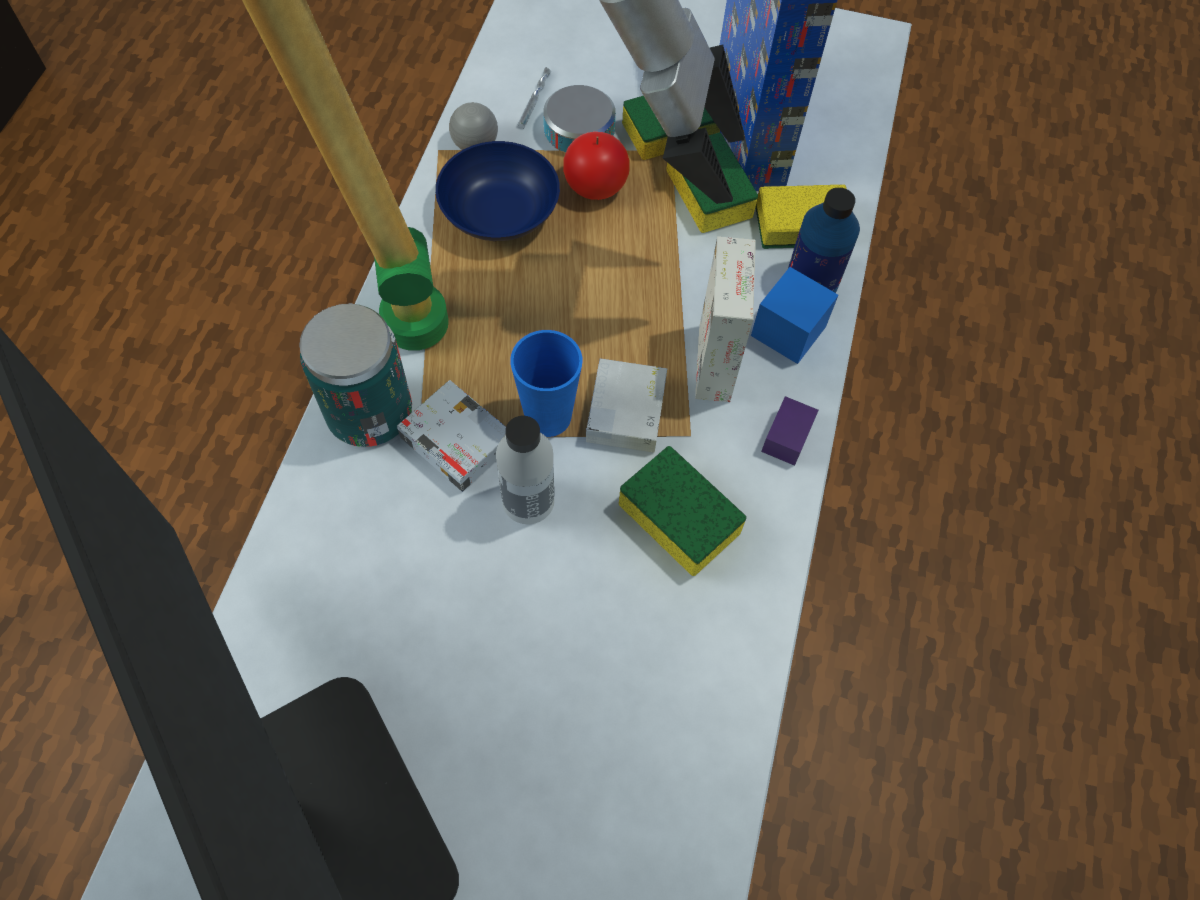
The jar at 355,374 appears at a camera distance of 36.8 inches.
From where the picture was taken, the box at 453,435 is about 40.5 inches away.
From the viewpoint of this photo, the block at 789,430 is 40.9 inches away.
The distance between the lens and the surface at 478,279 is 45.2 inches.
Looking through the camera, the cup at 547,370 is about 40.9 inches away.
